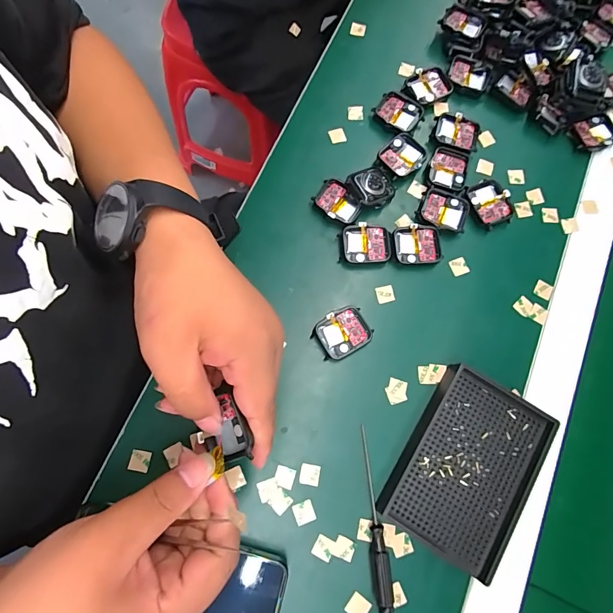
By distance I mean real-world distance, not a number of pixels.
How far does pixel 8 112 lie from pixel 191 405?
0.178m

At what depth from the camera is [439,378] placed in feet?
1.081

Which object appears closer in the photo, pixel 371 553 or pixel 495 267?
pixel 371 553

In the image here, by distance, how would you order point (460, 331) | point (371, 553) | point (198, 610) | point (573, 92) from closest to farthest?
point (198, 610) < point (371, 553) < point (460, 331) < point (573, 92)

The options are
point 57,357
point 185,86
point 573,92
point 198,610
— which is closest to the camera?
point 198,610

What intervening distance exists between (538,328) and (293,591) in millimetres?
305

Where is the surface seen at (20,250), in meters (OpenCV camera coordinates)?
(-0.152, -0.029, 0.195)

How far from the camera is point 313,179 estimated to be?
14.35 inches

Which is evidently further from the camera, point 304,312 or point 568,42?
point 568,42

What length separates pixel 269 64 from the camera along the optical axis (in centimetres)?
62.3

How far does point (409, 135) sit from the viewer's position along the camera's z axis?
0.381m

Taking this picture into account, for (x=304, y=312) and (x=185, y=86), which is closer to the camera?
(x=304, y=312)

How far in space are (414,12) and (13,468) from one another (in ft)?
1.820

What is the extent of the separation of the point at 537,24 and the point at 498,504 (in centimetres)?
47.0

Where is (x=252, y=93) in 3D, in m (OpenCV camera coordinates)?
(-0.102, -0.394, 0.704)

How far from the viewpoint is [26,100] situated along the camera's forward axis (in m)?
0.204

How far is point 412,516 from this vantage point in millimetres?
287

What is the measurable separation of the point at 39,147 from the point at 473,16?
44.2 centimetres

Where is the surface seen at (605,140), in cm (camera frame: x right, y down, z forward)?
(30.6, -16.8, 39.6)

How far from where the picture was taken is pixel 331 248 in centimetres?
35.3

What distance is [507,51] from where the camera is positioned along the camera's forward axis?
403 mm

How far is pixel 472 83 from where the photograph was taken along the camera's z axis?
0.405m

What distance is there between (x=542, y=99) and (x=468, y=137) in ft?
0.287
